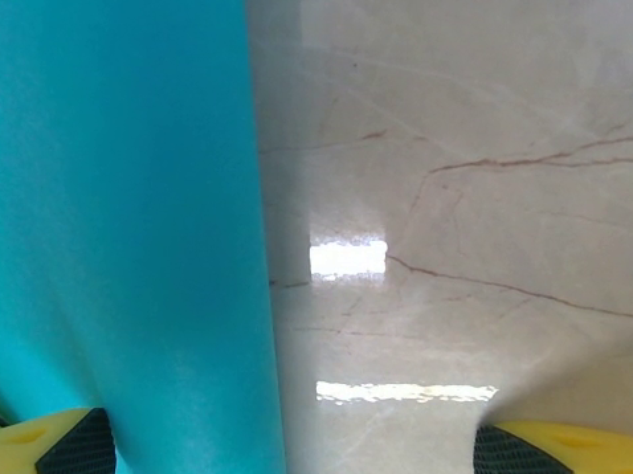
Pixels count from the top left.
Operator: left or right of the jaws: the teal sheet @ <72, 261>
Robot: Left
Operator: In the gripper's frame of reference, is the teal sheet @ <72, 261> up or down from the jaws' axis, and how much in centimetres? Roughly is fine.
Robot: 3 cm up
